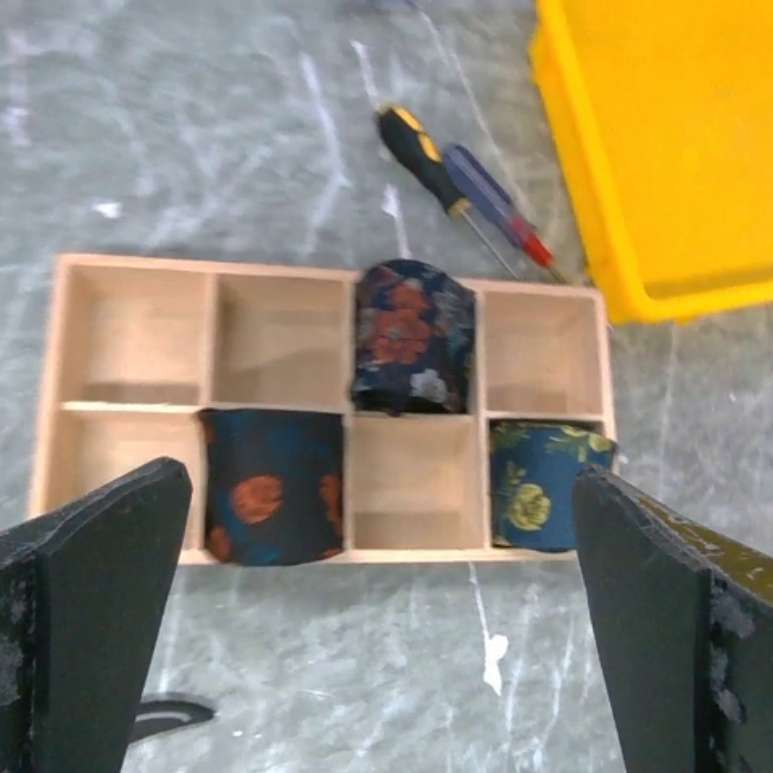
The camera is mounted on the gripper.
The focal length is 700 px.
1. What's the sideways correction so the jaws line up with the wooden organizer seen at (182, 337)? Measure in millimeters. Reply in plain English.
To be in line with the wooden organizer seen at (182, 337), the fingertips should slide 129mm to the left.
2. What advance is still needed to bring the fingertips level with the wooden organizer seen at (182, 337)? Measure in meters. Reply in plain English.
The axial distance from the jaws to the wooden organizer seen at (182, 337) is 0.205m.
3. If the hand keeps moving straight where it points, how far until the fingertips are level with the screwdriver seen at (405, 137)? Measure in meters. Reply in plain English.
The approach depth from the fingertips to the screwdriver seen at (405, 137) is about 0.335m.
